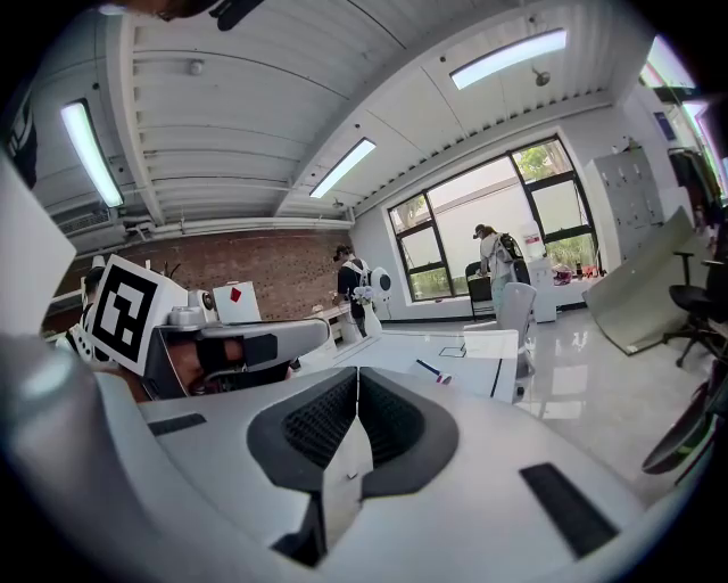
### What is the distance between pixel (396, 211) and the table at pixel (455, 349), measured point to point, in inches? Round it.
Best guess: 141 in.

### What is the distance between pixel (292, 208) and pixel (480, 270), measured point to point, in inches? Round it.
Best guess: 138 in.

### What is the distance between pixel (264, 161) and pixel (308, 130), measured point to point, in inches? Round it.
Best guess: 27 in.

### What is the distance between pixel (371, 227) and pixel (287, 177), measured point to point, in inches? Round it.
Best guess: 84 in.

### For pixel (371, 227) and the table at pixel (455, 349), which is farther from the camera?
I'd go with pixel (371, 227).

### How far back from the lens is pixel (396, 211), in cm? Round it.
Depth: 361 cm.

